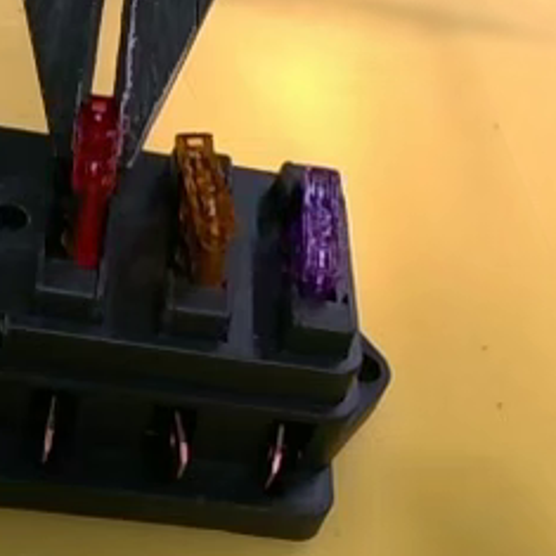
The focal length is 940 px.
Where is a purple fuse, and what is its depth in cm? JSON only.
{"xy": [320, 233], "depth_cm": 11.5}
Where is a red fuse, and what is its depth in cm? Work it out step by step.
Pixel: (93, 169)
Endpoints: (94, 98), (94, 268)
Apparent size = 268 − 98 = 170 px
Physical size ≈ 2.0 cm
Distance from the camera = focal length × physical size ÷ apparent size = 940 × 2.0 ÷ 170 = 11.1 cm
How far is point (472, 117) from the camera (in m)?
0.195
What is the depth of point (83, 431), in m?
0.117
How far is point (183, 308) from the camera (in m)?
0.106
